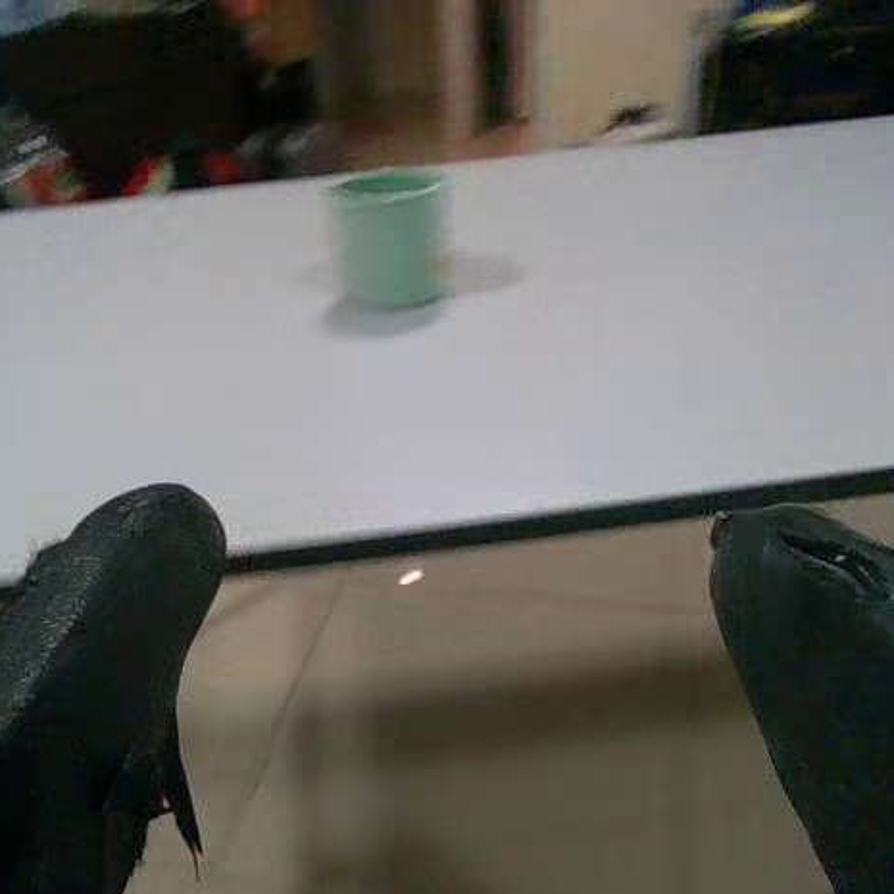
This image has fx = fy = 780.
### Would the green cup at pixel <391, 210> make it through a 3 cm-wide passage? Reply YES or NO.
NO.

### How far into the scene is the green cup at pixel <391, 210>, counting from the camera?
0.460 m.

